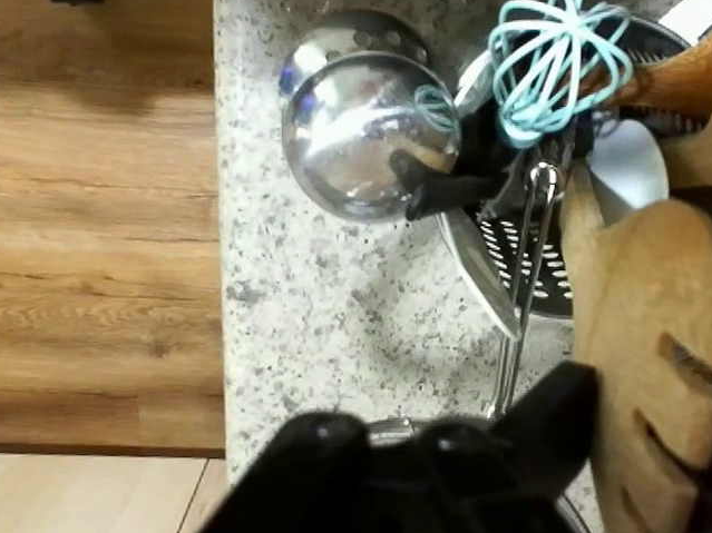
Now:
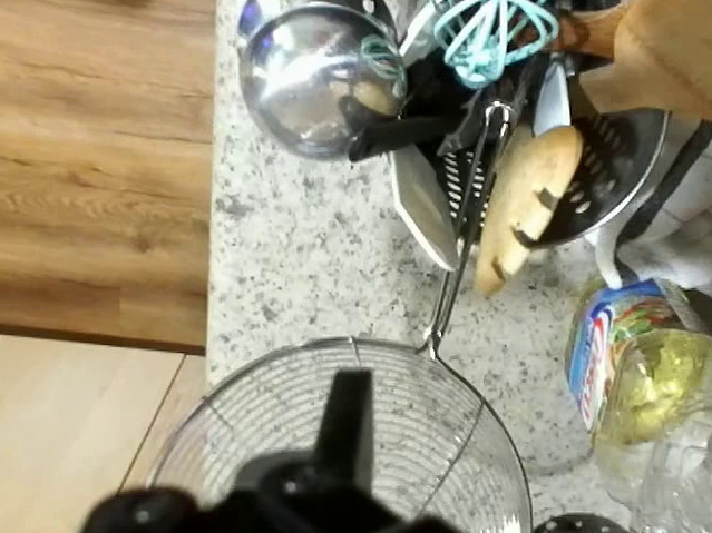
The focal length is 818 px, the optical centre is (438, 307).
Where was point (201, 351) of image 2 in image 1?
[221, 452]
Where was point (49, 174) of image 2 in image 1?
[62, 286]
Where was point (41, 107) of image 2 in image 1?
[51, 221]
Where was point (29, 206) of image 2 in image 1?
[43, 320]
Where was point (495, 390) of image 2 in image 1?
hidden
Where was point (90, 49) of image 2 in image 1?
[97, 160]
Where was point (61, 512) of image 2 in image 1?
out of view
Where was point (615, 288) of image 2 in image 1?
hidden
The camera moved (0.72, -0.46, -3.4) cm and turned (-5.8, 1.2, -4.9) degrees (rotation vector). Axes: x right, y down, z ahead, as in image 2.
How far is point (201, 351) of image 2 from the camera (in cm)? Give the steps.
Match in image 1: (221, 452)
Lens distortion: small
Without the rotation = (221, 452) rotated by (5.8, -1.2, 4.9) degrees = (197, 349)
Parallax in x = 197 - 201 = -4 px, too small to triangulate
Depth by eye ≈ 156.9 cm
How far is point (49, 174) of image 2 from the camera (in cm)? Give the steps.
Match in image 1: (62, 286)
Lens distortion: small
Without the rotation = (62, 286) rotated by (5.8, -1.2, 4.9) degrees = (44, 169)
Parallax in x = 44 - 49 = -5 px, too small to triangulate
Depth by eye ≈ 142.3 cm
